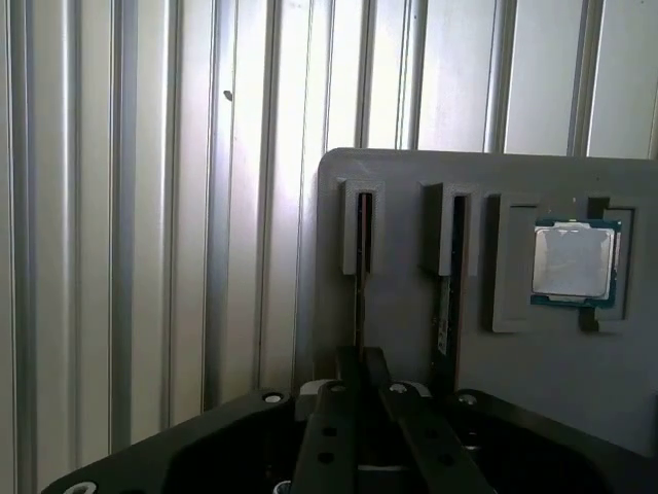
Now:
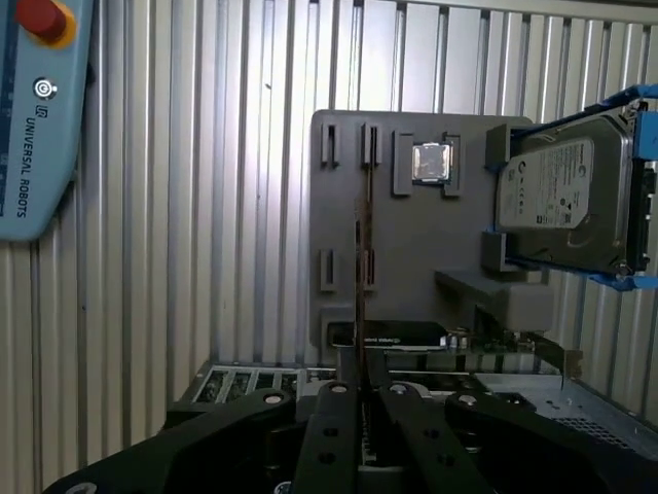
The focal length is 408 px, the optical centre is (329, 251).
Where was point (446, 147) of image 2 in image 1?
[608, 234]
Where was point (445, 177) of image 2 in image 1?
[602, 295]
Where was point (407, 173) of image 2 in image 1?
[522, 287]
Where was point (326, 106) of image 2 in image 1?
[352, 140]
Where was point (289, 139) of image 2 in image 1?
[275, 208]
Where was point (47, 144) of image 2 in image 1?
out of view
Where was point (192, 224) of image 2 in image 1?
[79, 377]
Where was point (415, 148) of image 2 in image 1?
[539, 232]
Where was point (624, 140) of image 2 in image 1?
out of view
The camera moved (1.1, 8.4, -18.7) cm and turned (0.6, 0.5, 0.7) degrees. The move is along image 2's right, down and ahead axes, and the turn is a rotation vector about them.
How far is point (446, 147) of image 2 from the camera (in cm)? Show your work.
Same point in image 1: (608, 234)
Lens distortion: small
With the camera's turn undone = (608, 234) rotated by (-0.6, -0.5, -0.7) degrees = (602, 235)
Parallax in x = 602 − 446 = 156 px
Pixels from centre = 602 − 329 = 273 px
Depth = (focal length × move right − pixels from centre × move ahead) / parallax = (408 × 1.1 − 273 × (-18.7)) / 156 = (448.8 − (-5105.1)) / 156 = 5553.9 / 156 = 35.6 cm
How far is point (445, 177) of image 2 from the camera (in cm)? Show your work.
Same point in image 1: (602, 295)
Lens distortion: small
With the camera's turn undone = (602, 295) rotated by (-0.6, -0.5, -0.7) degrees = (598, 296)
Parallax in x = 598 − 445 = 153 px
Pixels from centre = 598 − 329 = 269 px
Depth = (focal length × move right − pixels from centre × move ahead) / parallax = (408 × 1.1 − 269 × (-18.7)) / 153 = (448.8 − (-5030.3)) / 153 = 5479.1 / 153 = 35.8 cm
